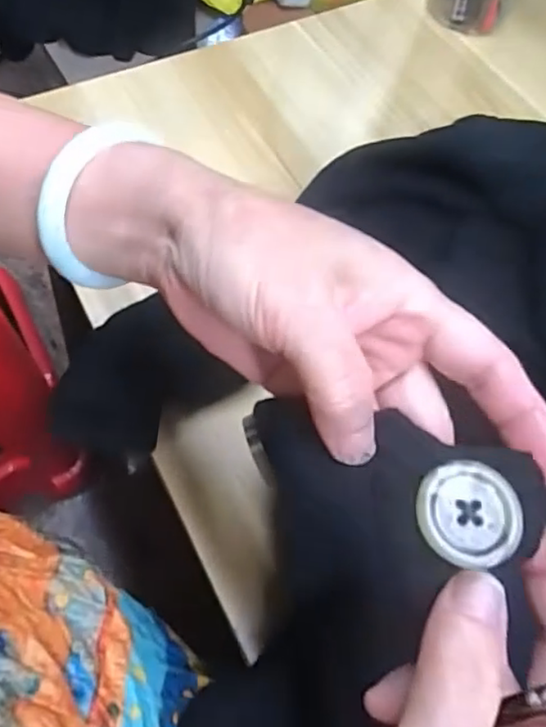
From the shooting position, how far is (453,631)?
0.19 meters

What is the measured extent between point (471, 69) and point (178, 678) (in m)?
0.56

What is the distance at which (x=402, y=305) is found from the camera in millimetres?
200

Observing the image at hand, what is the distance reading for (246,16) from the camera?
2.182 feet

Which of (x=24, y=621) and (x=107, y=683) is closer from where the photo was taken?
(x=24, y=621)

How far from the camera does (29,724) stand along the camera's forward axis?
426mm

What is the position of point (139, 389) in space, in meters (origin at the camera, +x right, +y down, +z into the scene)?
(-0.086, 0.013, 0.406)

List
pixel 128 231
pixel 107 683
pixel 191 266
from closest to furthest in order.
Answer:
pixel 191 266
pixel 128 231
pixel 107 683

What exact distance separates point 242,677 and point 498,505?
0.23 metres

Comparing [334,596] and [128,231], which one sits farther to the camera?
[334,596]

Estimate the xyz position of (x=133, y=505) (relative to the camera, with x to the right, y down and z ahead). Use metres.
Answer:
(-0.231, 0.218, 1.079)

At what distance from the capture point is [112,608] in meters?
0.49

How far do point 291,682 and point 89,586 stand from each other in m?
0.19

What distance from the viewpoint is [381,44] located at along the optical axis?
0.58m

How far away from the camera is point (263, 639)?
377 mm

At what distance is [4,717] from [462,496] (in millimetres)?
328

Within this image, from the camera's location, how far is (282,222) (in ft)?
0.64

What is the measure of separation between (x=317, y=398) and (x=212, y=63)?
0.46m

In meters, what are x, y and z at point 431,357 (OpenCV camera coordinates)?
(0.049, -0.004, 0.210)

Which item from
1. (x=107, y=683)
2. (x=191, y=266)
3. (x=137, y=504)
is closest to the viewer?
(x=191, y=266)

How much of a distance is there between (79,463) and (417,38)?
2.701 feet

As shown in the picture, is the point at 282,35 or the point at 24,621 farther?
the point at 282,35

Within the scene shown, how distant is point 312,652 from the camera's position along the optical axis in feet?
1.21
